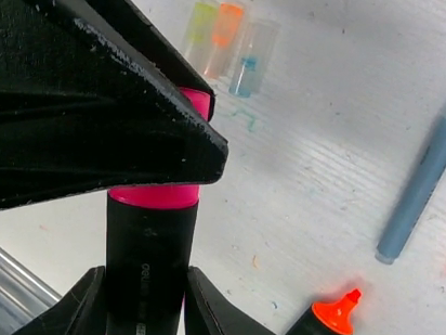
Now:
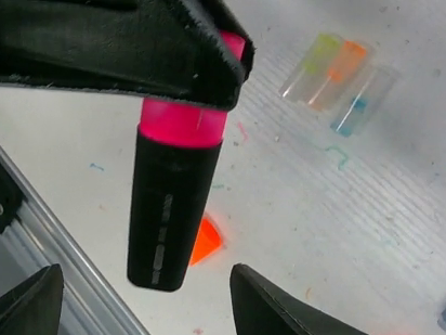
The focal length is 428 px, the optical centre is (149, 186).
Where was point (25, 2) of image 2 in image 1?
moved
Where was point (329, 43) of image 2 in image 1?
[208, 10]
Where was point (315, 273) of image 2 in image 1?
[255, 239]
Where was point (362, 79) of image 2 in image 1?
[246, 38]
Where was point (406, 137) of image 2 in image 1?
[301, 84]
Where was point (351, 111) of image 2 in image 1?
[243, 71]
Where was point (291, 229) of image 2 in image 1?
[222, 201]
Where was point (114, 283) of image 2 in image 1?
hidden
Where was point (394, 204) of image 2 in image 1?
[308, 152]
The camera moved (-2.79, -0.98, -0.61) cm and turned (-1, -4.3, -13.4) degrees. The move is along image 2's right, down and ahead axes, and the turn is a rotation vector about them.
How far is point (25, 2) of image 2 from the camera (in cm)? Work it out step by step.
In image 1: it moved, so can't triangulate
Estimated depth ≈ 10.9 cm
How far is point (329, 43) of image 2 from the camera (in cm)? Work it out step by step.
In image 1: (208, 10)
Lens distortion: small
With the camera's turn undone = (208, 10) rotated by (1, 4.3, 13.4) degrees = (283, 21)
Parallax in x = 283 − 329 = -46 px
Pixels from centre = 283 − 149 = 134 px
Depth = (focal length × move right − pixels from centre × move ahead) ÷ parallax = (428 × (-2.79) − 134 × (-0.61)) ÷ (-46) = (-1194.12 − (-81.74)) ÷ (-46) = -1112.38 ÷ (-46) = 24.2 cm
